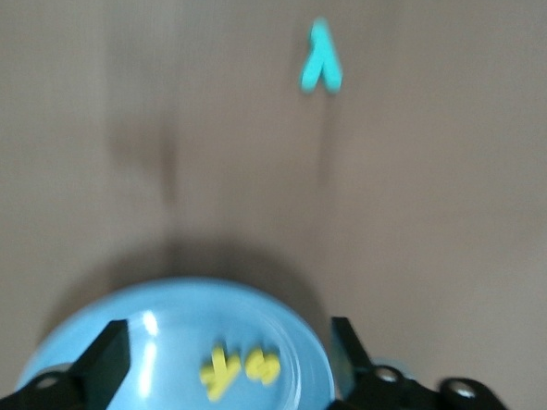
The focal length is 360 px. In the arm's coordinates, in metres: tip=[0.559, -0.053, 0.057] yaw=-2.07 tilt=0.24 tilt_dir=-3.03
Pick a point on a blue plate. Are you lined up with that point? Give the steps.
Blue plate: at (181, 317)
Spot straight below the gripper: (222, 261)
Offset right in the image ≈ -0.028 m
Offset up in the image ≈ -0.032 m
Image right, in the arm's axes = (cos(yaw), sin(yaw)) = (cos(-2.07), sin(-2.07)) = (-0.479, -0.878)
Image up, in the arm's axes = (-sin(yaw), cos(yaw)) = (0.878, -0.479)
Move = offset right × image right + offset up × image up = -0.028 × (-0.479, -0.878) + (-0.032) × (0.878, -0.479) = (-0.015, 0.040) m
New position = tip + move = (0.559, -0.053) + (-0.015, 0.040) = (0.544, -0.013) m
Distance to move = √((-0.015)² + 0.040²) = 0.043 m
Lined up (within 0.02 m)? 0.043 ≥ 0.02, so no
